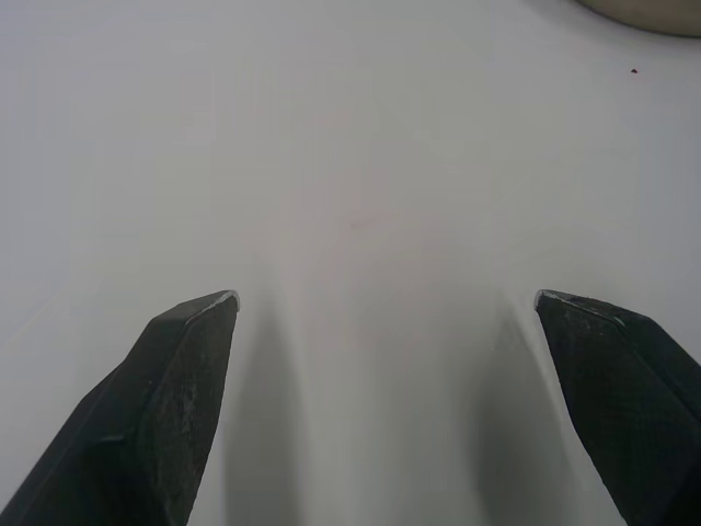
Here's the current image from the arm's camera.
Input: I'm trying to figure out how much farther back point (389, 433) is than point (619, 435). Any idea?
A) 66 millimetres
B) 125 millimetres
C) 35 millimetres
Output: C
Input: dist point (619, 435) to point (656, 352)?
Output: 15 millimetres
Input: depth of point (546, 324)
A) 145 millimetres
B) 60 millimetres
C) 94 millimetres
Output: C
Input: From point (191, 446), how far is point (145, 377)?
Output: 17 millimetres
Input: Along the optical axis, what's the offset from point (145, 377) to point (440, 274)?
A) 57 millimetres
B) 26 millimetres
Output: A
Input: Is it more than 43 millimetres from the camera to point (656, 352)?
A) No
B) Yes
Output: B
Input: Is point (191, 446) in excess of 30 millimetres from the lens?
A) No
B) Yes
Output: B
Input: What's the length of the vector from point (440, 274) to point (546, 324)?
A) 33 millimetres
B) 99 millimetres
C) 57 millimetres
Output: A
